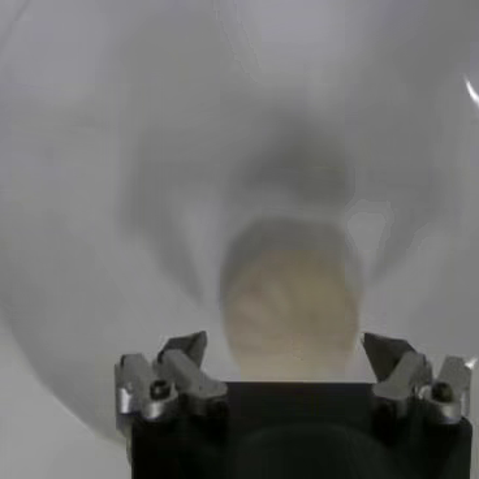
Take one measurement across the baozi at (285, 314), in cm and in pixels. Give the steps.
Physical span: about 8.1 cm
Edge pixels: (224, 314), (357, 314)
Apparent span = 357 - 224 = 133 px
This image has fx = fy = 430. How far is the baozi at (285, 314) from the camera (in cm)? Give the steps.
Depth = focal length * physical span / apparent span = 430 * 8.1 / 133 = 26.2 cm
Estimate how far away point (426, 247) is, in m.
0.260
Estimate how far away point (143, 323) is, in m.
0.246
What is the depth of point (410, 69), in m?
0.247
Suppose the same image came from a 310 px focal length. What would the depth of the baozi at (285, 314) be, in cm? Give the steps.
Depth = focal length * physical span / apparent span = 310 * 8.1 / 133 = 18.9 cm
